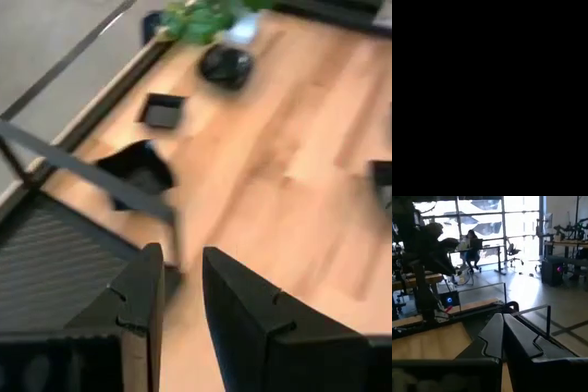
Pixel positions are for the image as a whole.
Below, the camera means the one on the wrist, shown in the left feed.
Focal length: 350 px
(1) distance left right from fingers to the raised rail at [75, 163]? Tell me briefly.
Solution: From here, 8 centimetres to the left.
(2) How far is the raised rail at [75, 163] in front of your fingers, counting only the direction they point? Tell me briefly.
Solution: 20 centimetres from the fingertips.
